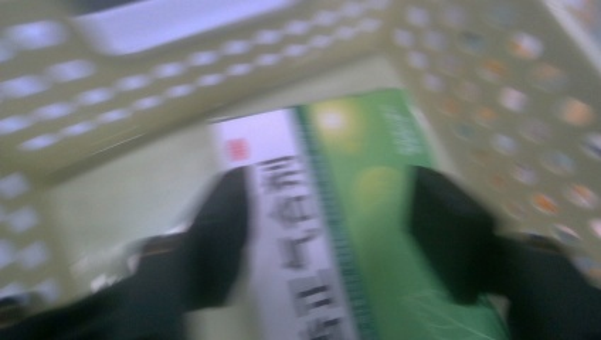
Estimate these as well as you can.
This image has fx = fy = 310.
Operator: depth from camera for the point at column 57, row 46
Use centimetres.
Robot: Estimated at 9.9 centimeters.
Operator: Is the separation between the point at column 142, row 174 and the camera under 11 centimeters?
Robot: No
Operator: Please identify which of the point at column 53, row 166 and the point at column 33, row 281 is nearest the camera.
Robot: The point at column 33, row 281 is closest.
